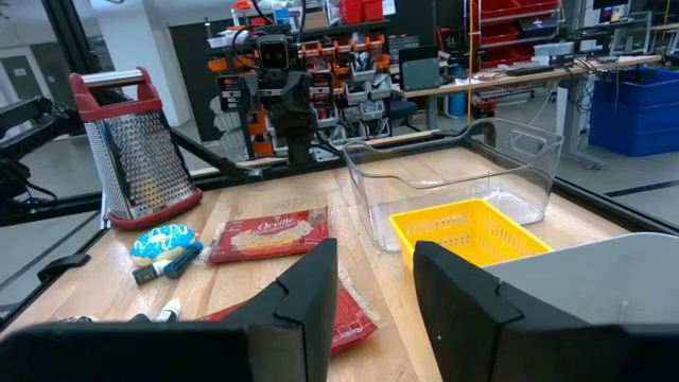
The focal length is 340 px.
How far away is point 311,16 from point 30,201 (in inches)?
74.66

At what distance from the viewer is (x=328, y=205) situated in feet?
1.92

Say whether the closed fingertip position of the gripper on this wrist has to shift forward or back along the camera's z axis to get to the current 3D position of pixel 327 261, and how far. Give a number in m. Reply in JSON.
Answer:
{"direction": "back", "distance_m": 0.023}

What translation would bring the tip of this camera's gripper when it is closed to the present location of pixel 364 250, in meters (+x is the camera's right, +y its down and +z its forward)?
(0.019, 0.055, 0.329)

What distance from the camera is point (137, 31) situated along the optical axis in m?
4.33

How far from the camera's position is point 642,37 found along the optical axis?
450.2 centimetres

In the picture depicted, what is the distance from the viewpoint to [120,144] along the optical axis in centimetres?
55.2

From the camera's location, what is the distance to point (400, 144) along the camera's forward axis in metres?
0.82

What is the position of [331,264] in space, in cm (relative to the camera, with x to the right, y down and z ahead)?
(-0.2, 1.8, 8.5)

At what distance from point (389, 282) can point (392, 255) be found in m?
0.06

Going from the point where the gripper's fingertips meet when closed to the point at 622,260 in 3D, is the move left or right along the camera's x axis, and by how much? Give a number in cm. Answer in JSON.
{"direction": "right", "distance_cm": 19.1}

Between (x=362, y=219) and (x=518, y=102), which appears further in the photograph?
(x=518, y=102)

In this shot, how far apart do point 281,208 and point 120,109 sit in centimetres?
30.3

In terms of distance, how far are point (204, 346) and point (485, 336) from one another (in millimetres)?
50

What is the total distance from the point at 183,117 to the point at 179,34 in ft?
3.84

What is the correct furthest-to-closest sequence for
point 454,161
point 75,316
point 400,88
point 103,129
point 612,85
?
point 612,85
point 400,88
point 454,161
point 103,129
point 75,316

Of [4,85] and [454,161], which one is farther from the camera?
[4,85]

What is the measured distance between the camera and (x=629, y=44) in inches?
178.40

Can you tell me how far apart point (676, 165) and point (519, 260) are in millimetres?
3163

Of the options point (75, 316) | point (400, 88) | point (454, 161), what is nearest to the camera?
point (75, 316)

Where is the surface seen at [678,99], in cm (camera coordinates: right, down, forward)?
(240.6, -67.4, 241.9)

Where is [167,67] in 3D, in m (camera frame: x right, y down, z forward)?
(-2.322, -1.680, 4.513)

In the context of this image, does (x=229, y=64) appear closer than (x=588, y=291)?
No

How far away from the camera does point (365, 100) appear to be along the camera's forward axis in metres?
2.28

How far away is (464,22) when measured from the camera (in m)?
4.29

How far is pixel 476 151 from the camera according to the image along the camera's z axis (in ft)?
2.40

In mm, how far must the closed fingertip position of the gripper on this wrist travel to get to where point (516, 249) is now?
272
